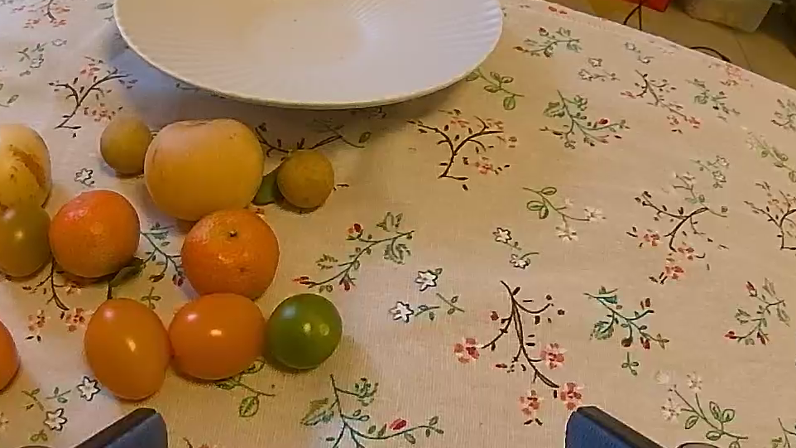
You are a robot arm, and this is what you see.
the green tomato at [304, 329] aperture needed: 2.8 cm.
the large orange at [231, 251]_width: 3.8 cm.
closest to lens, the white ribbed plate or the green tomato at [304, 329]: The green tomato.
